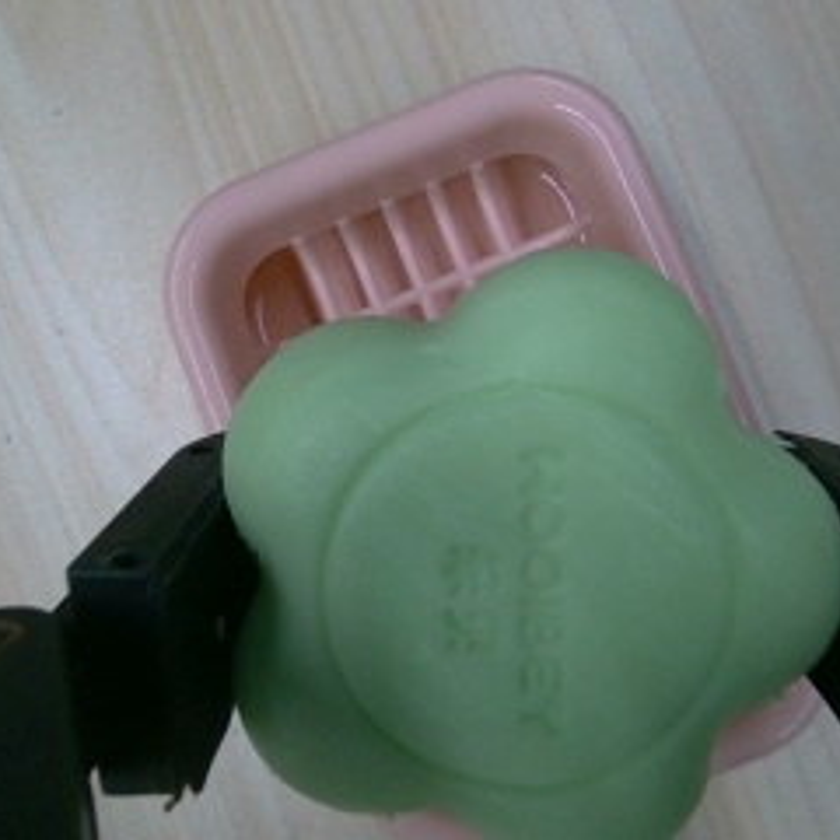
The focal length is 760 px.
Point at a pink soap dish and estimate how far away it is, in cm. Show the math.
Pixel: (365, 229)
Opposite edges: (166, 289), (657, 192)
Size in the image = sqrt((657 - 166)**2 + (289 - 192)**2) = 500 px
Physical size ~ 8.4 cm
Depth = focal length * physical size / size in the image = 760 * 8.4 / 500 = 12.8 cm
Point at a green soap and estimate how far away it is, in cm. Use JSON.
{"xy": [551, 551], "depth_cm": 6.5}
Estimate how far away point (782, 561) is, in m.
0.069
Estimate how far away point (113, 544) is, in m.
0.069
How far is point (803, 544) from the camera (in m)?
0.070
